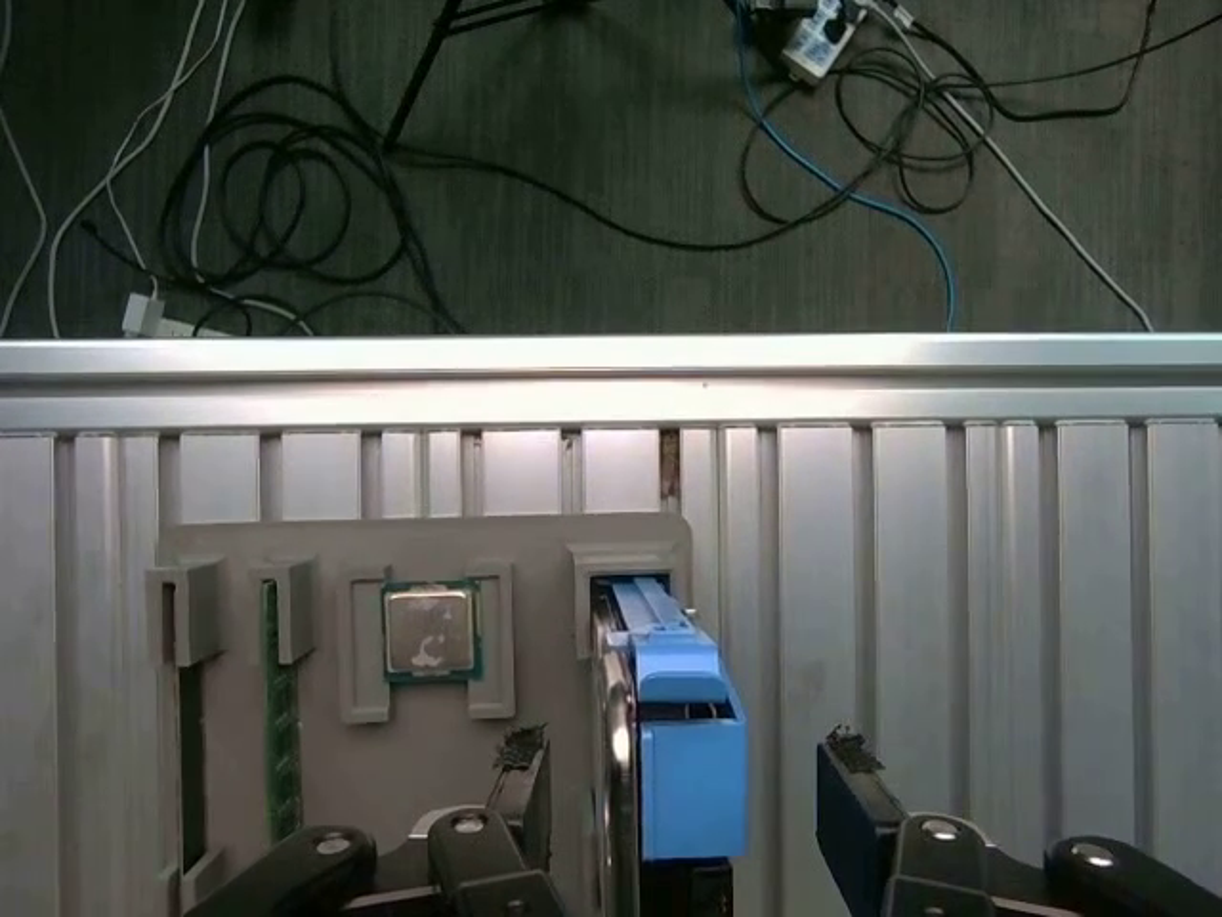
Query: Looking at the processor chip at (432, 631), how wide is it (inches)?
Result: 1.4 in
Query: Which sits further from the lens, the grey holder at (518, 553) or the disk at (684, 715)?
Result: the grey holder
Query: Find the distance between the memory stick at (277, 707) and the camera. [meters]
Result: 0.270 m
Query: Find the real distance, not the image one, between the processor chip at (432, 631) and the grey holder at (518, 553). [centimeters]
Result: 4.3 cm
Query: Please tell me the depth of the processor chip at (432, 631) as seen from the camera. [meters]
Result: 0.280 m
